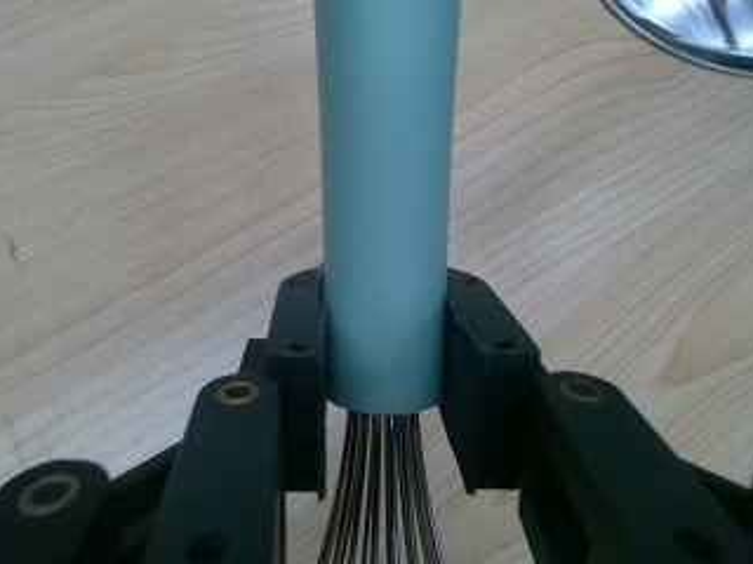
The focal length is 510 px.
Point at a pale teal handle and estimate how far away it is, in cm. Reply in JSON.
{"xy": [389, 41], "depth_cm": 7.6}
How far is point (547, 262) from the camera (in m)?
0.196
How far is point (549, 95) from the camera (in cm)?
22.4
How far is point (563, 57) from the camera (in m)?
0.231
